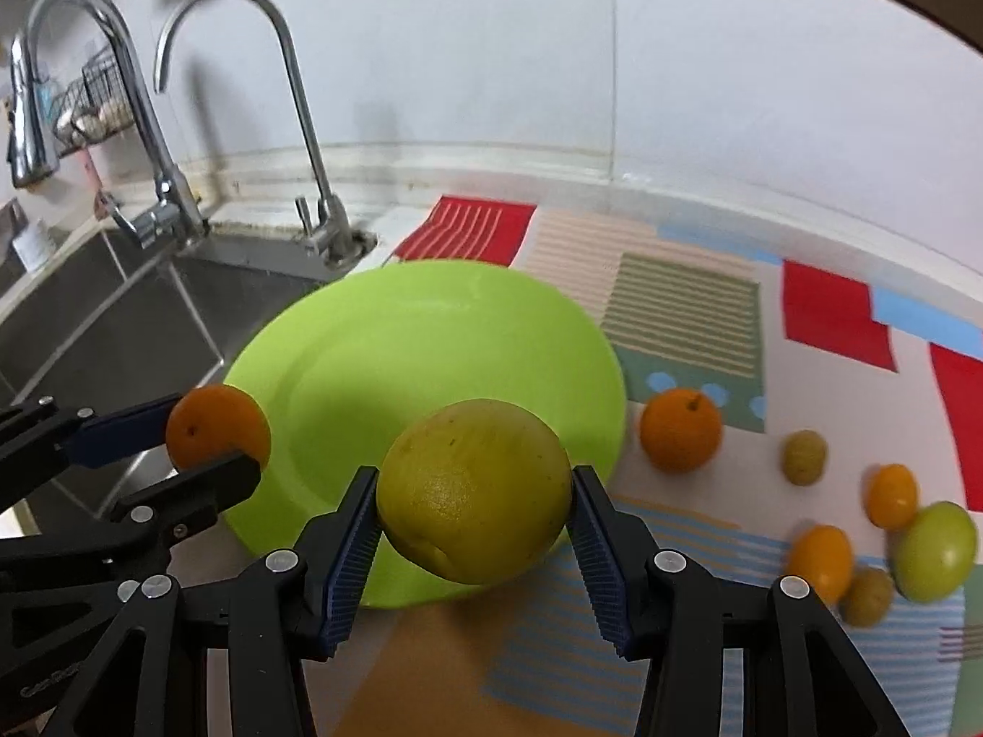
Input: How distant is the patterned mat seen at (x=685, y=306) from the large yellow fruit seen at (x=472, y=501)?
Output: 0.236 m
Input: How much jaw opening does the large yellow fruit require?
Output: 0.046 m
Input: i need the depth for the patterned mat
Output: 0.272 m
